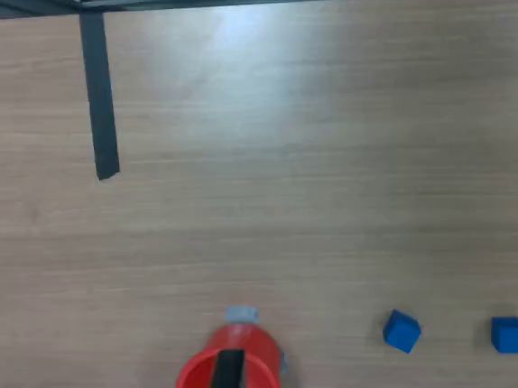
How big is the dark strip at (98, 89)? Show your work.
Physical size: about 15.4 cm
Endpoints: (91, 13), (108, 177)
Apparent size = sqrt((108 - 91)^2 + (177 - 13)^2) = 165 px
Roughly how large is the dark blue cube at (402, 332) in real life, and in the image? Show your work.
Physical size: about 3.1 cm
Endpoints: (386, 324), (417, 339)
Apparent size = sqrt((417 - 386)^2 + (339 - 324)^2) = 34 px
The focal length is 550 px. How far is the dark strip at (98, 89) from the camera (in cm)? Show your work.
Distance from the camera = focal length * physical size / apparent size = 550 * 15.4 / 165 = 51.3 cm
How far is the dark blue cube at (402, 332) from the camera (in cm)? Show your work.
Distance from the camera = focal length * physical size / apparent size = 550 * 3.1 / 34 = 50.1 cm
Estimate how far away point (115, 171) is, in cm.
53.9
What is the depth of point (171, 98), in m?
0.52
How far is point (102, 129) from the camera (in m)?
0.53
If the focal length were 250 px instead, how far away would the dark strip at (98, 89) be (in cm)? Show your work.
Distance from the camera = focal length * physical size / apparent size = 250 * 15.4 / 165 = 23.3 cm
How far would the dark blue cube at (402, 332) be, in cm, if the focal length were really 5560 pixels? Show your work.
Distance from the camera = focal length * physical size / apparent size = 5560 * 3.1 / 34 = 506.9 cm
